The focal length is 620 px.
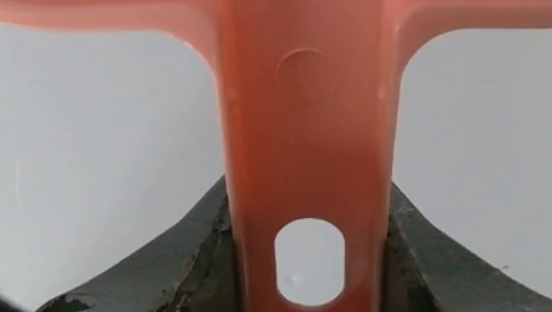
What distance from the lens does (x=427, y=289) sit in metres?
0.076

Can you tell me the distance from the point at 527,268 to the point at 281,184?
356 mm

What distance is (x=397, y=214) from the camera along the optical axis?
10.6 centimetres

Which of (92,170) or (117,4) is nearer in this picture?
(117,4)

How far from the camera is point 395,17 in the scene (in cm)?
8.7

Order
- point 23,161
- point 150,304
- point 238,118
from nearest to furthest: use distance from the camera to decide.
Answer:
1. point 150,304
2. point 238,118
3. point 23,161

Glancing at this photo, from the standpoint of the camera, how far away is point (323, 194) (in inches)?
4.00

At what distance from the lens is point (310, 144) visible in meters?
0.098

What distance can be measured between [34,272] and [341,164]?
31.9cm

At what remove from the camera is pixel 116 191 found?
1.183 feet

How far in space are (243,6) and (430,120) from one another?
0.990 feet

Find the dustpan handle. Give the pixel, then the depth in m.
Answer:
(307, 183), 0.101 m

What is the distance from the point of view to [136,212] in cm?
36.4

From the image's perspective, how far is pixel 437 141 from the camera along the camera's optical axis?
379 millimetres

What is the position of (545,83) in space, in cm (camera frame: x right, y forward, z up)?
(16.8, 37.3, 4.5)

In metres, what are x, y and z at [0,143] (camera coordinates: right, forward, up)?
(-0.151, 0.353, 0.008)

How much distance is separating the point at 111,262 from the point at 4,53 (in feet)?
0.430

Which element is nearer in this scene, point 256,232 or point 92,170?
point 256,232
